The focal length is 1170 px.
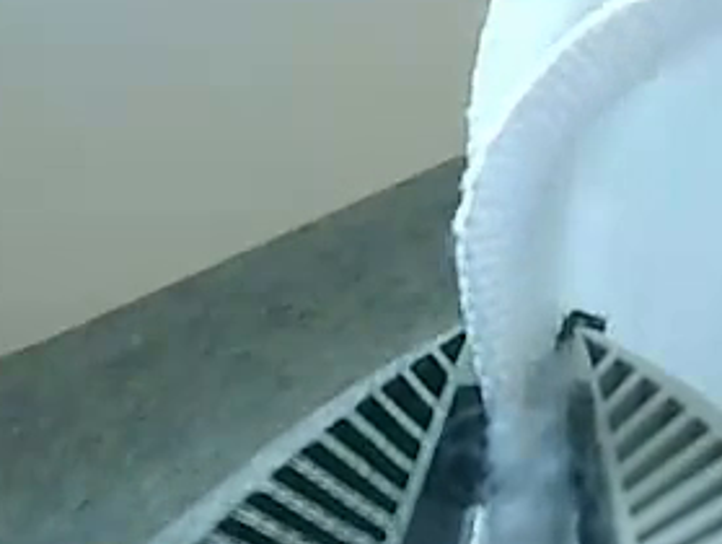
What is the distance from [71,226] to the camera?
537mm

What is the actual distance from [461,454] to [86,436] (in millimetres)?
383

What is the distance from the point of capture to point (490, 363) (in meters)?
0.134

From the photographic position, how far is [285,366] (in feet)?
1.569

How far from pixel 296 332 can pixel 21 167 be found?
0.135m

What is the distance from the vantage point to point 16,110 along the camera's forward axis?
0.505m

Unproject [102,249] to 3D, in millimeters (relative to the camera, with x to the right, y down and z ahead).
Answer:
(-113, -11, 546)

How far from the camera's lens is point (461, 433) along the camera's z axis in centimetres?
12.3

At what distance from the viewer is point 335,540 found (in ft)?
0.332

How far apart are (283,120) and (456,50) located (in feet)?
0.283

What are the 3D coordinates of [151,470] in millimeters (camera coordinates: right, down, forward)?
(-75, 71, 453)

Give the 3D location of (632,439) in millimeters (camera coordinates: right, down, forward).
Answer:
(25, 16, 109)

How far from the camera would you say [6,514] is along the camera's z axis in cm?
46.1

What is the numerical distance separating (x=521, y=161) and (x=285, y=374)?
0.351 m

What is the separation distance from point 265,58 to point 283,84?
0.015m

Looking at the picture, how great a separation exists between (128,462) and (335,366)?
8.2 centimetres

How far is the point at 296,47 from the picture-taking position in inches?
20.59

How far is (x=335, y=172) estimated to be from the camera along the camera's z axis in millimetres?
557
